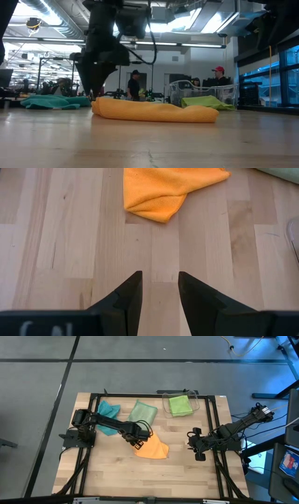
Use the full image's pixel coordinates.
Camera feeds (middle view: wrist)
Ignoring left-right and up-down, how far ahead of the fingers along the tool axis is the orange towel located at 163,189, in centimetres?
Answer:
Roughly 20 cm
